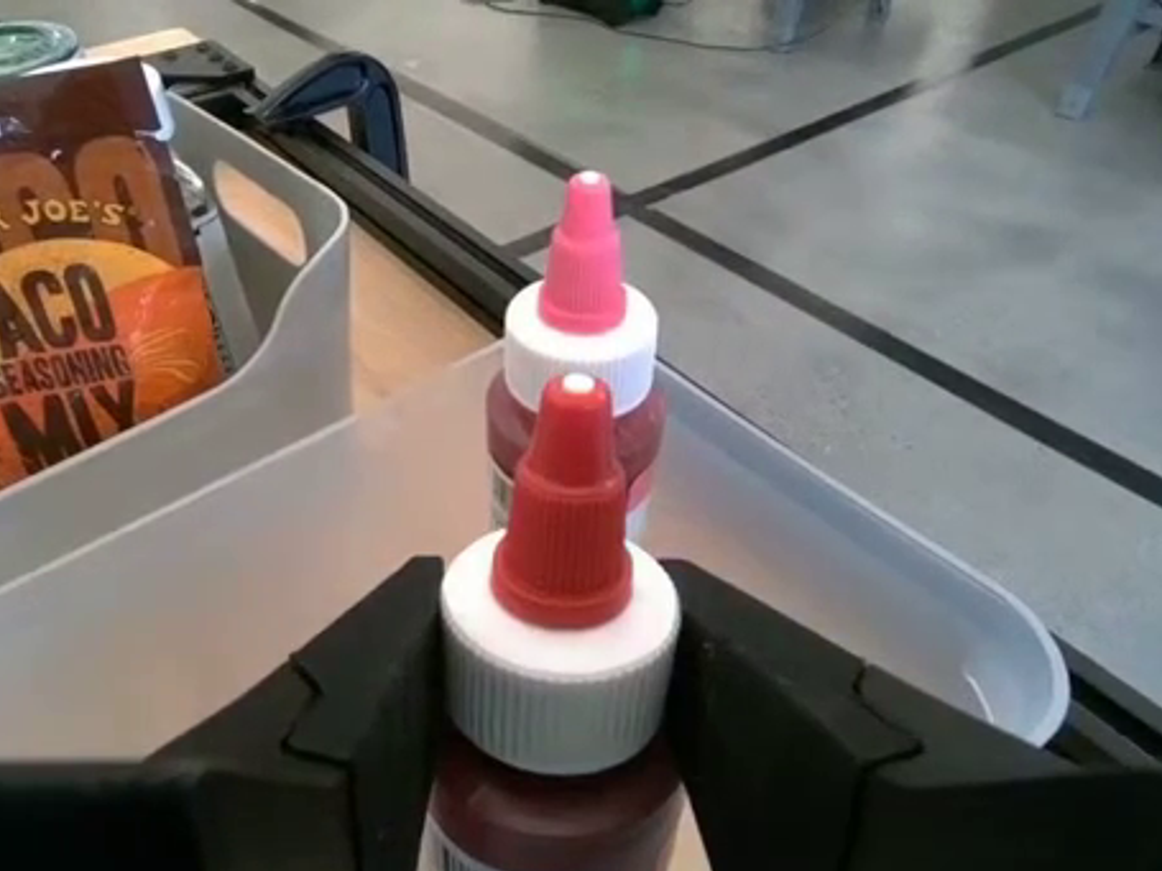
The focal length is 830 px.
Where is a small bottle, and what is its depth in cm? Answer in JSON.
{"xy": [560, 787], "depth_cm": 9.0}
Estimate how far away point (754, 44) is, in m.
2.896
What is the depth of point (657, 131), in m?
2.416
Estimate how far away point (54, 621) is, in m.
0.153
